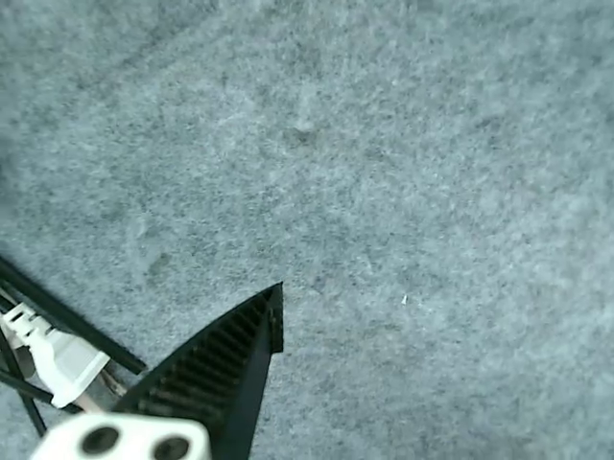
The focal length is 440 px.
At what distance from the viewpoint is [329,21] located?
0.398 feet

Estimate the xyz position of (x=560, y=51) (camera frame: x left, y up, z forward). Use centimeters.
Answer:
(-7.2, 4.8, 12.0)

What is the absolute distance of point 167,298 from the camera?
0.527 feet

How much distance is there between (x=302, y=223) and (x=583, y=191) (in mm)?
88

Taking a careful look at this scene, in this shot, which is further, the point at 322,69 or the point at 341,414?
the point at 341,414

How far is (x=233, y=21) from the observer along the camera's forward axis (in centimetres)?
12.3

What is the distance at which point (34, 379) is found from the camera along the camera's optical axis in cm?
16.8

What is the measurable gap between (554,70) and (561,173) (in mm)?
31

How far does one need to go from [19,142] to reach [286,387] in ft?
0.421

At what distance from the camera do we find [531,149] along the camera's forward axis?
0.131 metres

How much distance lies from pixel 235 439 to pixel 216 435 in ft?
0.033

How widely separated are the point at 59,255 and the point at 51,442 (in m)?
0.102

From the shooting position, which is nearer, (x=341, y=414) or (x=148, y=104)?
(x=148, y=104)

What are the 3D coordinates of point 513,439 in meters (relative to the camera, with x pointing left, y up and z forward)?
(-0.084, -0.084, 0.171)

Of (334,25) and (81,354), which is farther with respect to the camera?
(81,354)

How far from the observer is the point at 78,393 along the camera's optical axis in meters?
0.151

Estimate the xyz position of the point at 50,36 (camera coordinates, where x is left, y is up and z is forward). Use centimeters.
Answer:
(7.3, 5.5, 12.8)

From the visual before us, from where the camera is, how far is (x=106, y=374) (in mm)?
171

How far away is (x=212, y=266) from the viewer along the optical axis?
0.506ft

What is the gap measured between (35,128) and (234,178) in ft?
0.214

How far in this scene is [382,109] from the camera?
129mm
